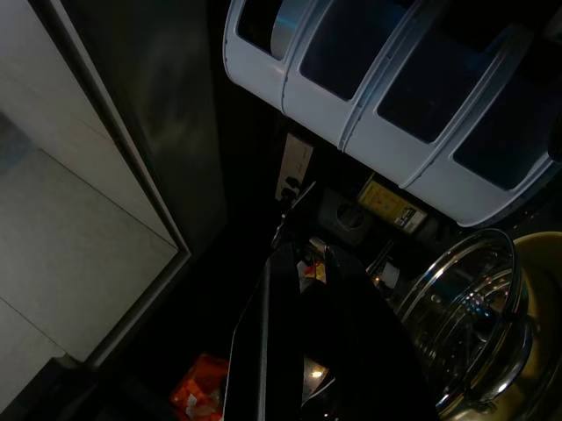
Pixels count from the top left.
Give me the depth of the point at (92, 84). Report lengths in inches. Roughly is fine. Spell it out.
twenty-two inches
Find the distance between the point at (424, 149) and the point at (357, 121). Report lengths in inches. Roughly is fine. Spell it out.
three inches
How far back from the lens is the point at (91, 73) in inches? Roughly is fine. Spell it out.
twenty-one inches
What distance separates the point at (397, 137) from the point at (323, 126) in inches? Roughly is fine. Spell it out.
four inches
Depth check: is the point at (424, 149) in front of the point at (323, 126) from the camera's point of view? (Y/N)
Y
